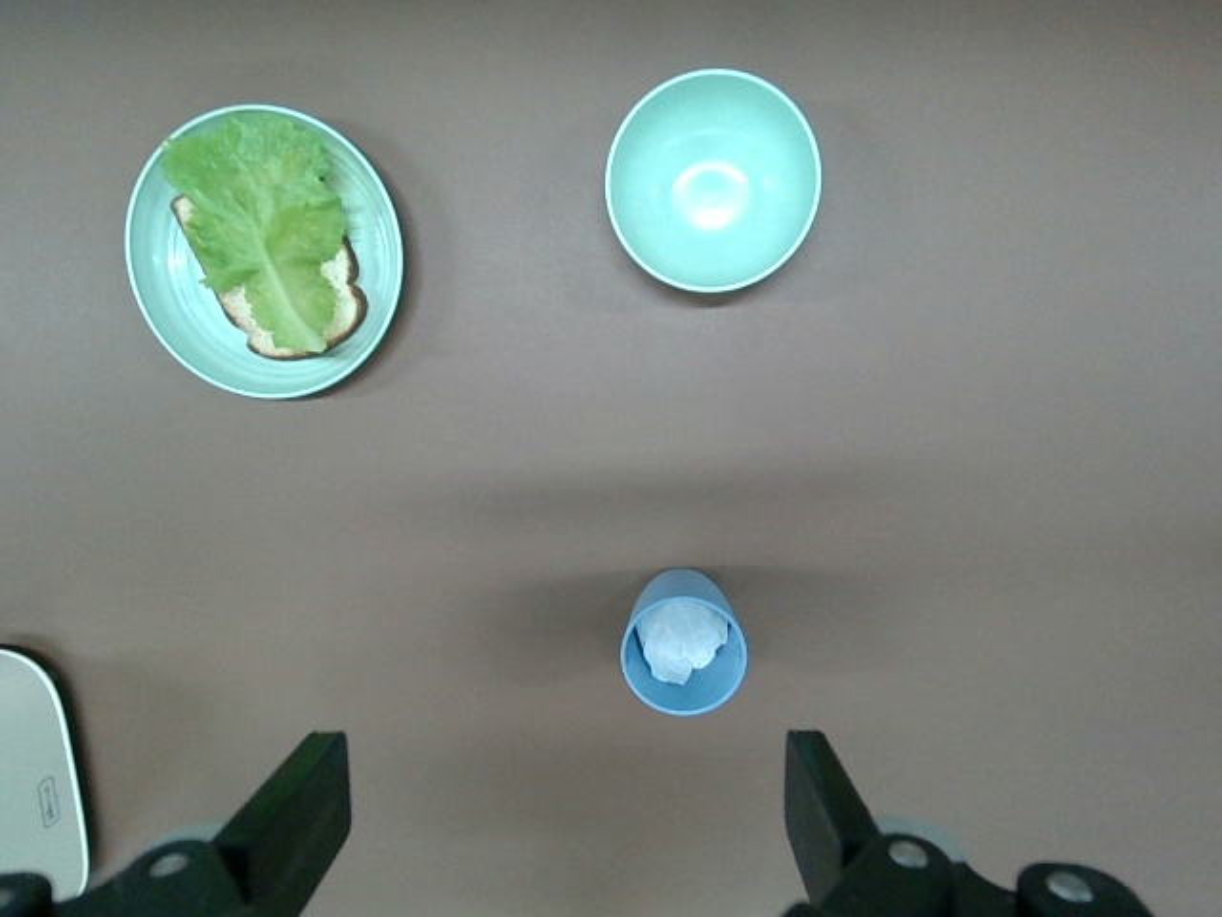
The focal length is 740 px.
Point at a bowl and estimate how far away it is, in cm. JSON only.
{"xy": [715, 172], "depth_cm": 50.0}
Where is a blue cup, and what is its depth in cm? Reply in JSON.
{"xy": [715, 682], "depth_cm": 49.0}
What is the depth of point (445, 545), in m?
0.57
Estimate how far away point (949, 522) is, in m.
0.54
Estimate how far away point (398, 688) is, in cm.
58.8
